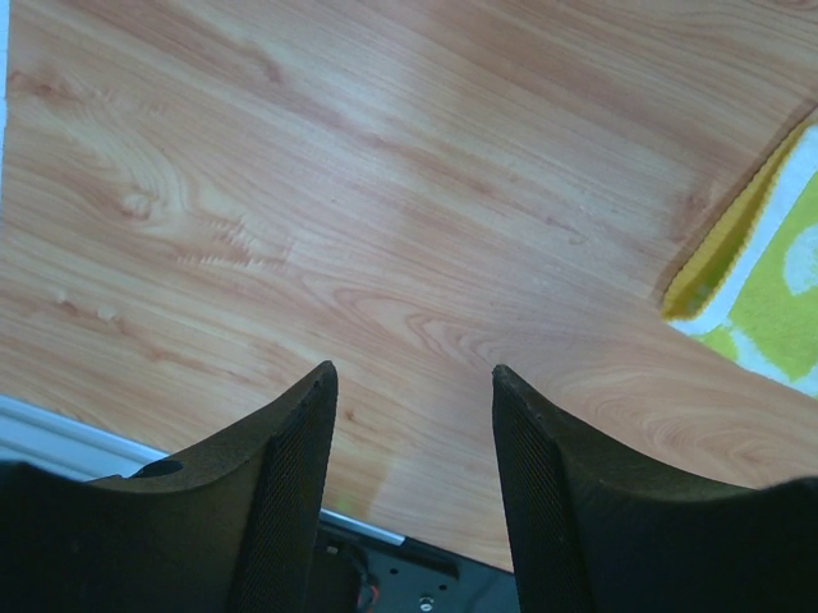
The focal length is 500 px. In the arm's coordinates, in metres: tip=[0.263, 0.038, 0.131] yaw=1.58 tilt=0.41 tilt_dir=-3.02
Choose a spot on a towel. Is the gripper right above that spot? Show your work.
Towel: pixel (743, 296)
Where the gripper would land: (428, 247)
Error right in the picture ≈ 0.164 m
Error up in the picture ≈ -0.022 m
Picture right, in the arm's axes = (cos(yaw), sin(yaw)) = (cos(1.58), sin(1.58)) = (-0.009, 1.000)
Picture up, in the arm's axes = (-sin(yaw), cos(yaw)) = (-1.000, -0.009)
Move = error right × picture right + error up × picture up = 0.164 × (-0.009, 1.000) + (-0.022) × (-1.000, -0.009) = (0.021, 0.164) m
Target = tip + move = (0.263, 0.038) + (0.021, 0.164) = (0.284, 0.202) m
Distance to move = √(0.021² + 0.164²) = 0.165 m
Lined up (within 0.02 m)? 0.165 ≥ 0.02, so no
